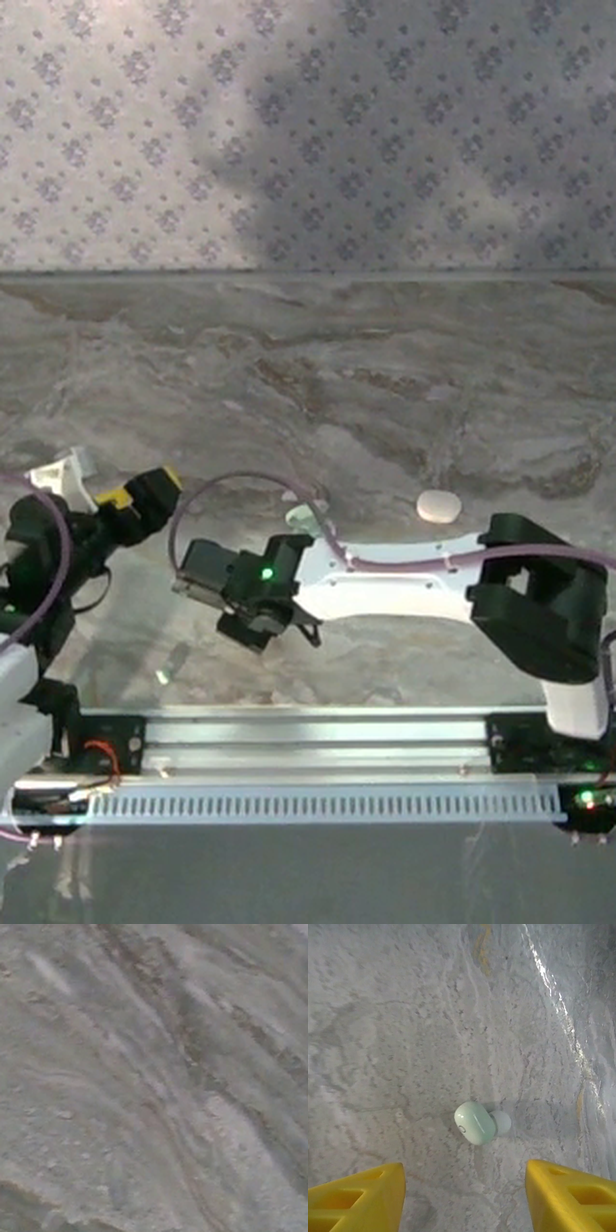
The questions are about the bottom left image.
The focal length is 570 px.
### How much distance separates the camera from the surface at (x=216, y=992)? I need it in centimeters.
about 47.0 centimeters

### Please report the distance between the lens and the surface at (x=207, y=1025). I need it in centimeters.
about 43.3 centimeters

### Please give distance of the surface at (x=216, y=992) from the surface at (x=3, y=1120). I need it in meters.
about 0.262 meters

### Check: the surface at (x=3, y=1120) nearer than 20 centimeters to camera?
nope

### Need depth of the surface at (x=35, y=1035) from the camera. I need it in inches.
about 11.6 inches

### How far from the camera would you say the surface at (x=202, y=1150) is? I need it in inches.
about 13.9 inches

